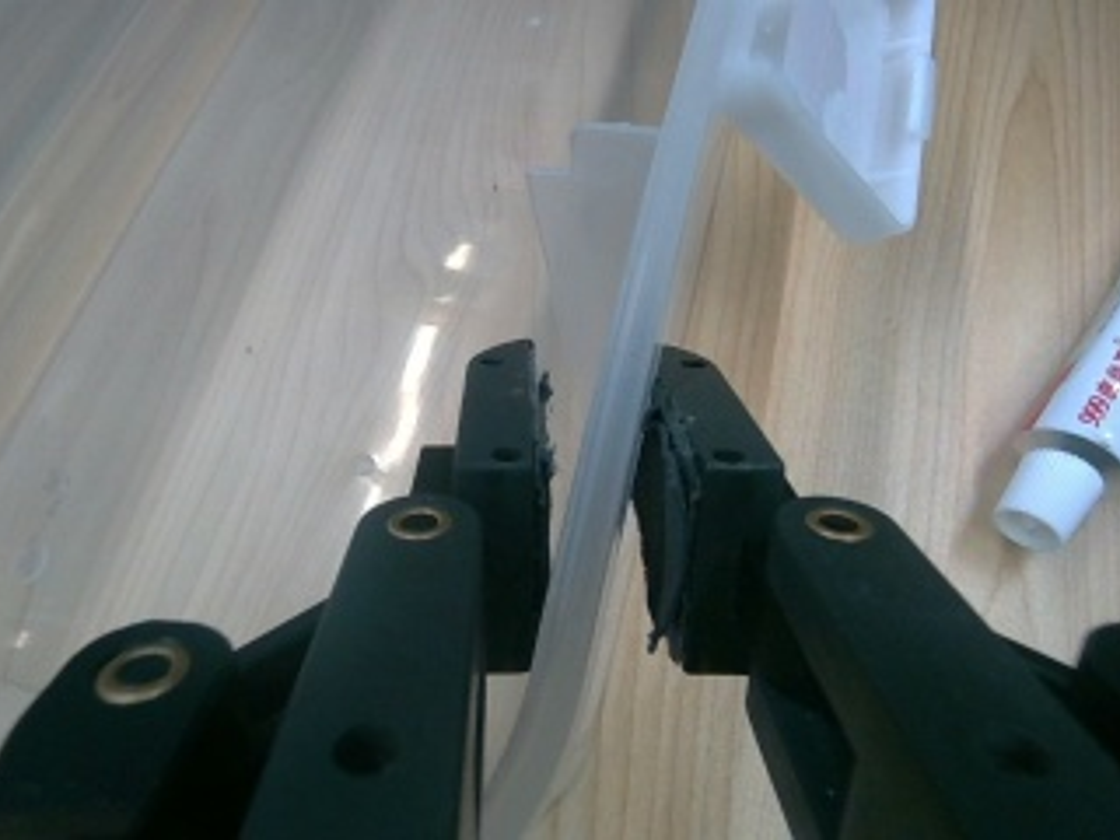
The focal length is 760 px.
Operator: Sorting the image centre and the lid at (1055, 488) by x descending, which comes first, the centre or the object?
Robot: the object
Operator: Would tapping the lid from the right move it closer to the middle of the image?
Robot: yes
